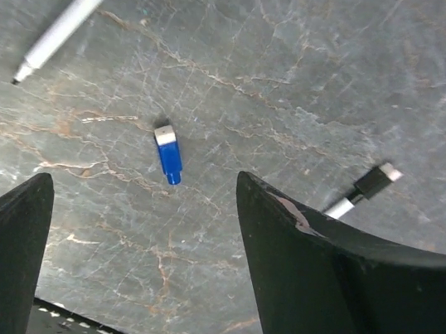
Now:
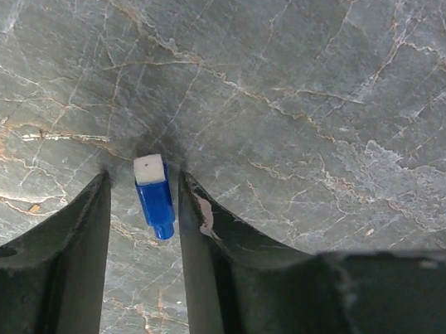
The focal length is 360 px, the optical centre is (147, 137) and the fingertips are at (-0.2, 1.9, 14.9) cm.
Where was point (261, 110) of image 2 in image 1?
[231, 92]
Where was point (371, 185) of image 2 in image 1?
[303, 137]
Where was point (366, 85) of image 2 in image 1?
[290, 72]
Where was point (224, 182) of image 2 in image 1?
[211, 142]
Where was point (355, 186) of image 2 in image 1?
[293, 138]
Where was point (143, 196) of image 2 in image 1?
[162, 154]
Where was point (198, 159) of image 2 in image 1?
[194, 127]
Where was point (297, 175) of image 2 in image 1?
[256, 133]
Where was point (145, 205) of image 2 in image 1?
[163, 160]
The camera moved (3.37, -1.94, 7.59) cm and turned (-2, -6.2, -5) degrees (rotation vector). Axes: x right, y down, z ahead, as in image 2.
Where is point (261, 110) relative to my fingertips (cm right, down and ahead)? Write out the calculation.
Match in image 1: (231, 92)
Lens distortion: small
Without the rotation = (231, 92) rotated by (2, 6.2, 5) degrees = (278, 87)
Shift in y = 87 - 110 = -23 px
Pixels from centre = 87 - 137 = -50 px
Depth = (focal length * move down - pixels from centre * move ahead) / shift = (360 * (-1.94) - (-50) * 7.59) / (-23) = (-698.4 - (-379.5)) / (-23) = -318.9 / (-23) = 13.9 cm
Right of the camera = (x - centre x) * depth / focal length = (261 - 147) * 13.9 / 360 = 4.4 cm
Down from the camera = (y - centre y) * depth / focal length = (110 - 137) * 13.9 / 360 = -1.0 cm
Offset = (right, down, depth) - fingertips = (4.4, -1.0, 13.9) - (-0.2, 1.9, 14.9) = (4.6, -2.9, -1.0) cm
Would the fingertips close on that exact spot? no
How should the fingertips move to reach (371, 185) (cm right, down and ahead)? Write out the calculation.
Match in image 1: (303, 137)
Lens distortion: small
Without the rotation = (303, 137) rotated by (2, 6.2, 5) degrees = (352, 140)
Shift in y = 140 - 185 = -45 px
Pixels from centre = 140 - 137 = 3 px
Depth = (focal length * move down - pixels from centre * move ahead) / shift = (360 * (-1.94) - 3 * 7.59) / (-45) = (-698.4 - 22.77) / (-45) = -721.17 / (-45) = 16.0 cm
Right of the camera = (x - centre x) * depth / focal length = (371 - 147) * 16.0 / 360 = 10.0 cm
Down from the camera = (y - centre y) * depth / focal length = (185 - 137) * 16.0 / 360 = 2.1 cm
Offset = (right, down, depth) - fingertips = (10.0, 2.1, 16.0) - (-0.2, 1.9, 14.9) = (10.2, 0.2, 1.1) cm
Would the fingertips close on that exact spot? no
